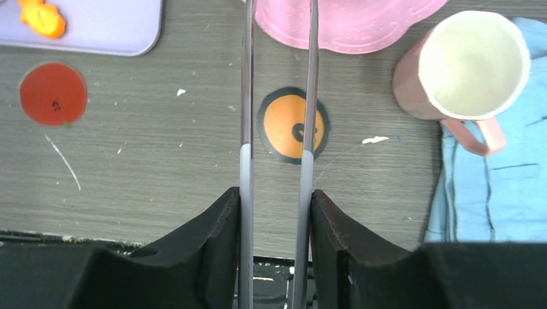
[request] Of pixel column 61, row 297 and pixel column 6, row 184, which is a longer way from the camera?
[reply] pixel column 6, row 184
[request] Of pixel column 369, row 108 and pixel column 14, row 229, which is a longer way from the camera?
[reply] pixel column 14, row 229
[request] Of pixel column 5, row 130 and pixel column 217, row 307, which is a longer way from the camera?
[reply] pixel column 5, row 130
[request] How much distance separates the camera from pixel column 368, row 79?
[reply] 35.1 centimetres
